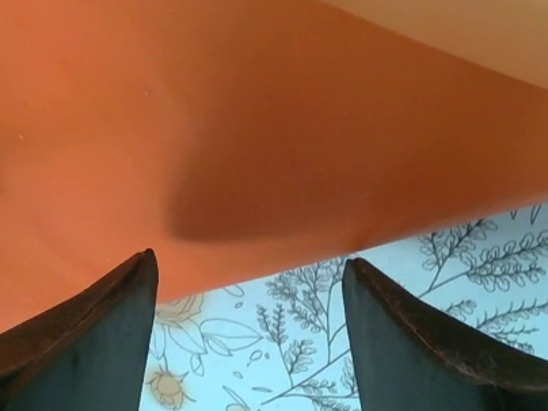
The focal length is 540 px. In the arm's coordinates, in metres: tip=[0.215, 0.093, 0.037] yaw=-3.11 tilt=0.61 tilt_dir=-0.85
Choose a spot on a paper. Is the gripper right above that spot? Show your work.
Paper: pixel (148, 94)
Spot straight below the gripper: (274, 239)
Gap right in the picture ≈ -0.037 m
Gap up in the picture ≈ 0.044 m
Picture right, in the arm's axes = (cos(yaw), sin(yaw)) = (cos(-3.11), sin(-3.11)) = (-1.000, -0.032)
Picture up, in the arm's axes = (-sin(yaw), cos(yaw)) = (0.032, -1.000)
Move = gap right * picture right + gap up * picture up = -0.037 * (-1.000, -0.032) + 0.044 * (0.032, -1.000) = (0.038, -0.043) m
Goal = tip + move = (0.215, 0.093) + (0.038, -0.043) = (0.253, 0.050) m
Length of the move = sqrt(0.038^2 + (-0.043)^2) = 0.057 m
Lined up (within 0.02 m)? 0.057 >= 0.02, so no
